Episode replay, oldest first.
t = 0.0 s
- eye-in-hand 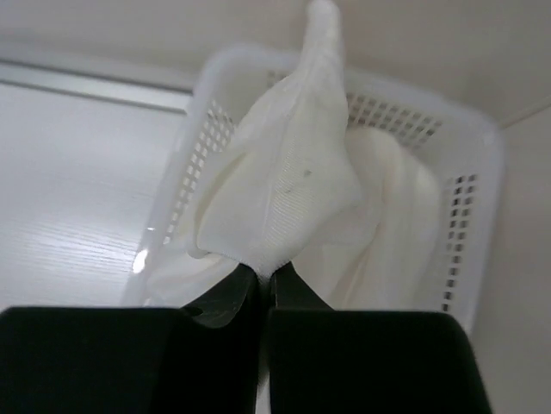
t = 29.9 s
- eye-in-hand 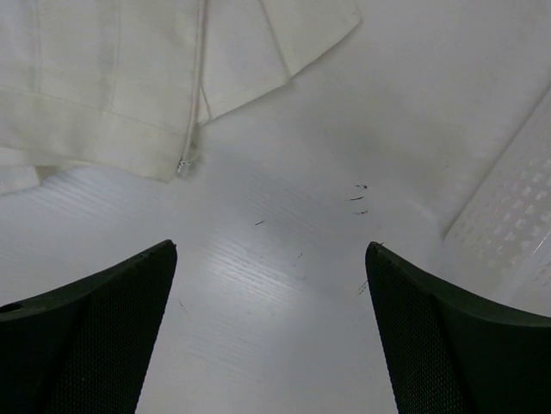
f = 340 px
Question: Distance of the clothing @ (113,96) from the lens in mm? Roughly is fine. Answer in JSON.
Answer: {"estimate_mm": 214}

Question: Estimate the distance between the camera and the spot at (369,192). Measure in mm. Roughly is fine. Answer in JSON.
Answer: {"estimate_mm": 273}

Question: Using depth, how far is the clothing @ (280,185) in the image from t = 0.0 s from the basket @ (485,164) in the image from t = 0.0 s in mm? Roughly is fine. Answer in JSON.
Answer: {"estimate_mm": 270}

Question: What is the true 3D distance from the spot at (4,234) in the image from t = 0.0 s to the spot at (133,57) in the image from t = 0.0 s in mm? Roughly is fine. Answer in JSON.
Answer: {"estimate_mm": 247}

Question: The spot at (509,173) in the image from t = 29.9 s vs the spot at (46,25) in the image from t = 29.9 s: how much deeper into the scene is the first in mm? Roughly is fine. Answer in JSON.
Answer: {"estimate_mm": 62}

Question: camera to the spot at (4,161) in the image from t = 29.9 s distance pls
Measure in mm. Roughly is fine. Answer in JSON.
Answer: {"estimate_mm": 195}

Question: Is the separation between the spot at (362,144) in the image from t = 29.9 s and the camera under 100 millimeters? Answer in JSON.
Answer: {"estimate": false}

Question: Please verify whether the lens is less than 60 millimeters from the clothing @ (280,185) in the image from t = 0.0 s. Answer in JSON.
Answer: {"estimate": false}

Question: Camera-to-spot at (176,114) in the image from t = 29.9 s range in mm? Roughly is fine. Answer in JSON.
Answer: {"estimate_mm": 226}

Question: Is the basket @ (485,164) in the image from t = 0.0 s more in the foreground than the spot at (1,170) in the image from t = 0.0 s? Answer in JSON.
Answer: {"estimate": true}

